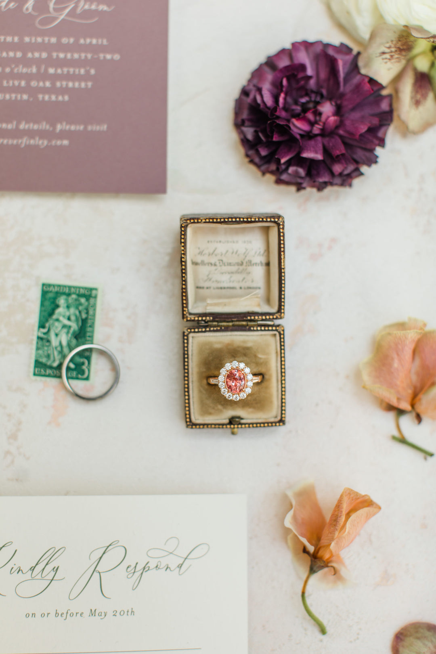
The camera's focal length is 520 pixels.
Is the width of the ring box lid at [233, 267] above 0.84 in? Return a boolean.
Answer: True
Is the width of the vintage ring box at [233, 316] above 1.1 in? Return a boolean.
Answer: True
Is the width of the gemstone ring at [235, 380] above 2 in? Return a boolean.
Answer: False
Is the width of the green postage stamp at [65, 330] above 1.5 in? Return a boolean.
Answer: False
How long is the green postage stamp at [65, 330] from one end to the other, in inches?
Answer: That's around 1.5 in.
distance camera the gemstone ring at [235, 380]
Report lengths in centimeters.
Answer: 19.7 cm, roughly.
